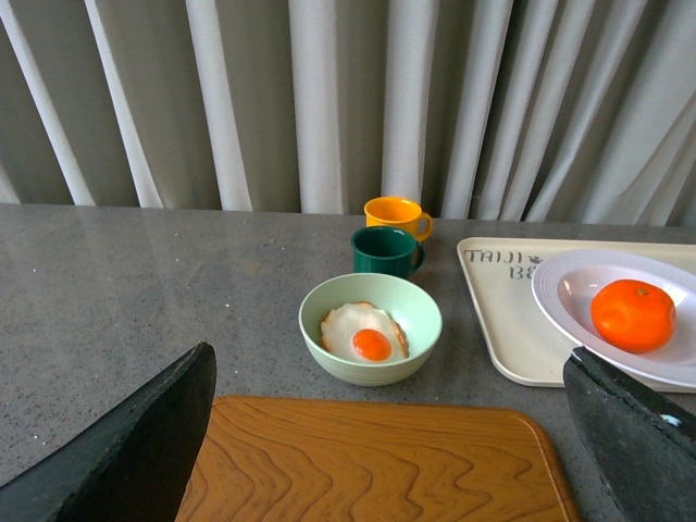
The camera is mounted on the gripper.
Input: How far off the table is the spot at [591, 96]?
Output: approximately 18.9 cm
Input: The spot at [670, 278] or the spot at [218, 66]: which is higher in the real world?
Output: the spot at [218, 66]
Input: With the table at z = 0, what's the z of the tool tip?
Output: approximately 22.6 cm
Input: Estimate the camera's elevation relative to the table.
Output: approximately 29.8 cm
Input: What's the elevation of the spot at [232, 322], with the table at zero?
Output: approximately 0.0 cm
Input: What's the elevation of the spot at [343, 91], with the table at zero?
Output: approximately 19.0 cm
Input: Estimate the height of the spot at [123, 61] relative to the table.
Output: approximately 22.7 cm
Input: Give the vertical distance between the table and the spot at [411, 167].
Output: approximately 8.6 cm
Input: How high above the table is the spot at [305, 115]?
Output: approximately 15.6 cm
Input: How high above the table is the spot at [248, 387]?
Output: approximately 0.0 cm
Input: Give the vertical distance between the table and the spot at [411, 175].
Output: approximately 7.3 cm
